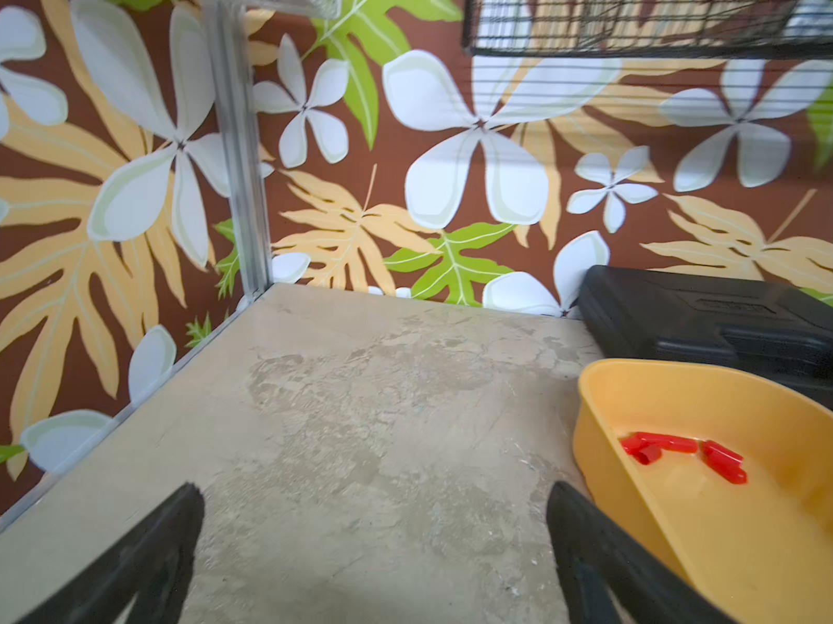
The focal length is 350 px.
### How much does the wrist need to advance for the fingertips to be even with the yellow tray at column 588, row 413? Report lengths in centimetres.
about 11.8 centimetres

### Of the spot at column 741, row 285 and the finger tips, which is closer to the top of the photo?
the spot at column 741, row 285

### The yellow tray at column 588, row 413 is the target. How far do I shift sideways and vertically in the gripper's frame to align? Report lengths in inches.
right by 5.6 inches; down by 3.1 inches

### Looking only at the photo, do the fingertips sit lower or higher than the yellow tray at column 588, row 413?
lower

